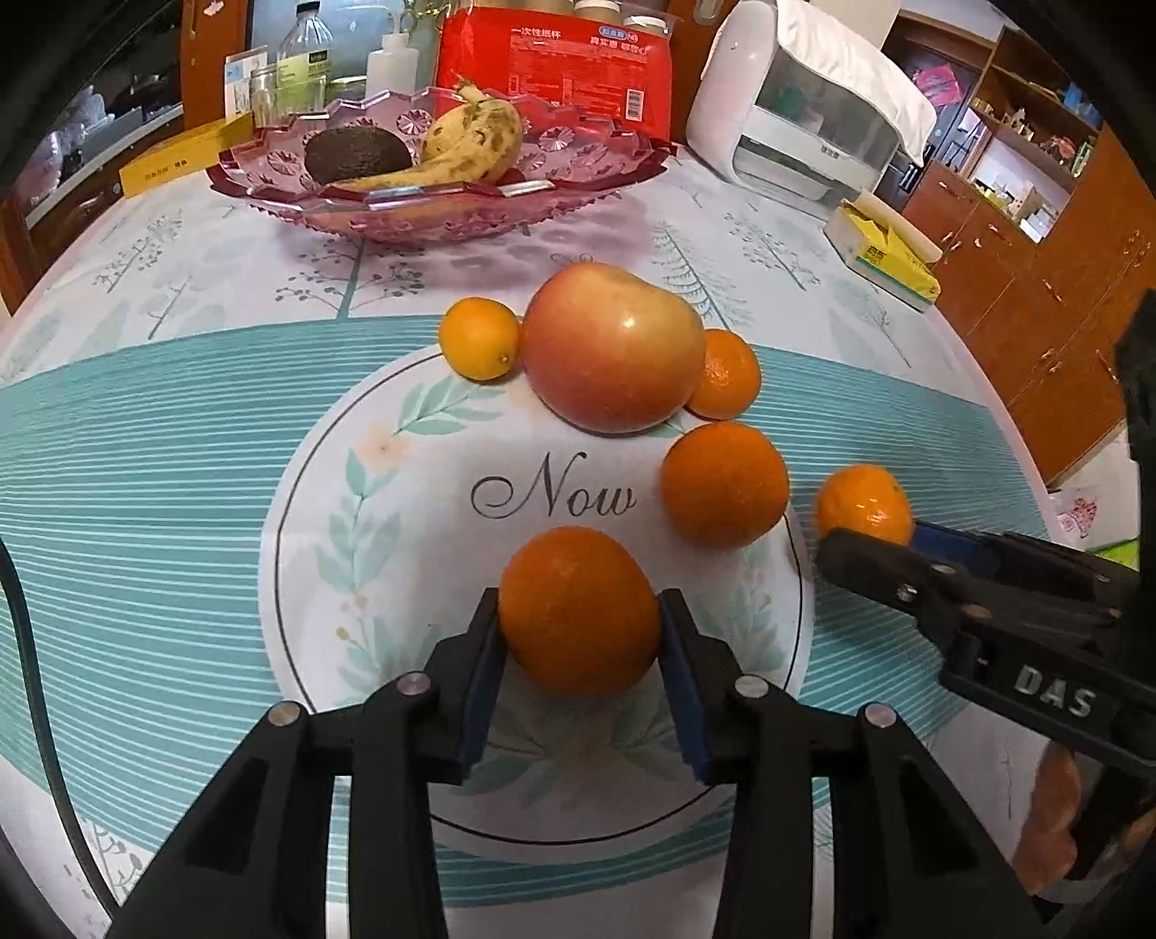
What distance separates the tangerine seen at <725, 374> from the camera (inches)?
6.5

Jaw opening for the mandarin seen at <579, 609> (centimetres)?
3.8

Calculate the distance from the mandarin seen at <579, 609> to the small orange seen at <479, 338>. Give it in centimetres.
10.7

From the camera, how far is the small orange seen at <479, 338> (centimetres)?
15.3

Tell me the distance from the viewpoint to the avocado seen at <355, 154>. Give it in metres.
0.186

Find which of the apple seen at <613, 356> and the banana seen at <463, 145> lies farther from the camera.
banana

